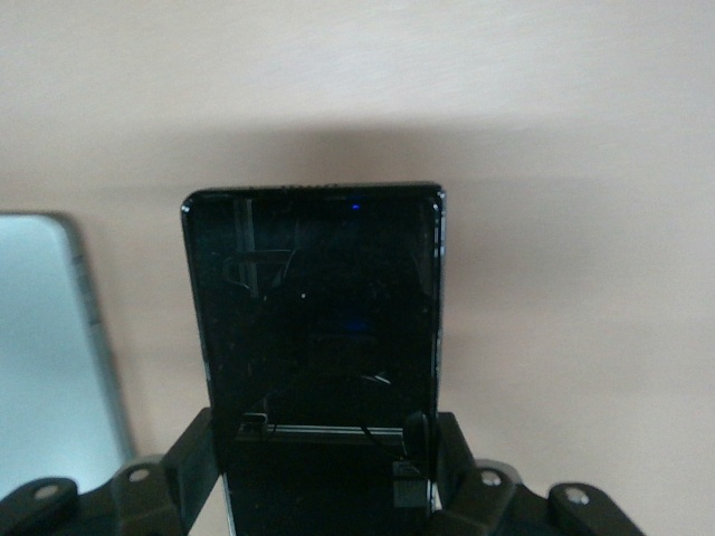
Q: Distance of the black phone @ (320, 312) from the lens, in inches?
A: 4.7
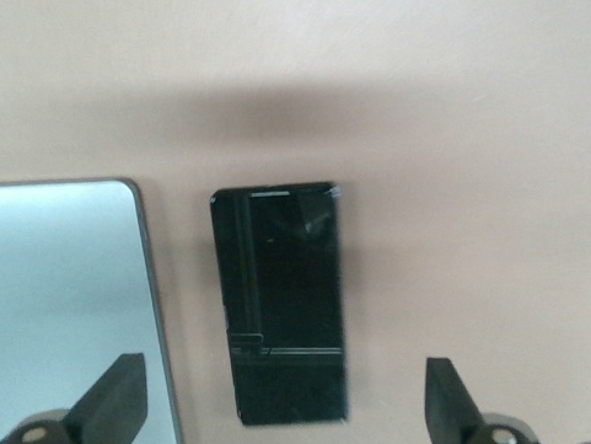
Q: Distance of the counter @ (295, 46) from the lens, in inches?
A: 9.6
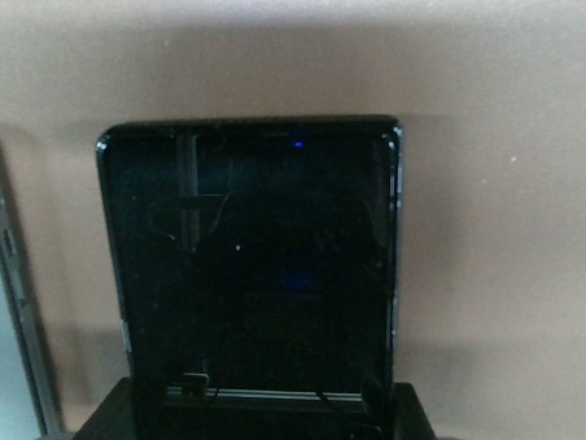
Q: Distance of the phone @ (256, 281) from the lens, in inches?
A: 4.8
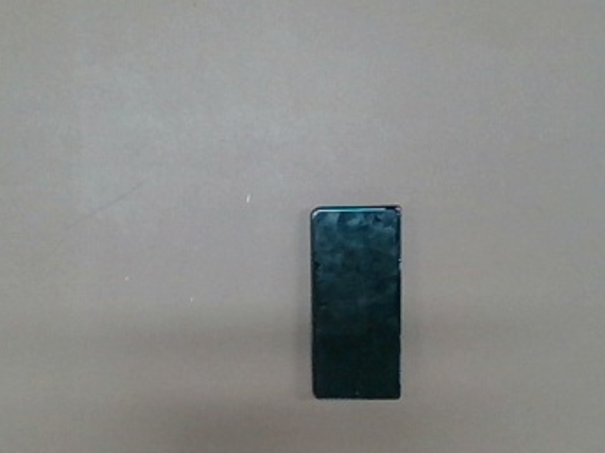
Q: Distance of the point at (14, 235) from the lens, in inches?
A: 21.2
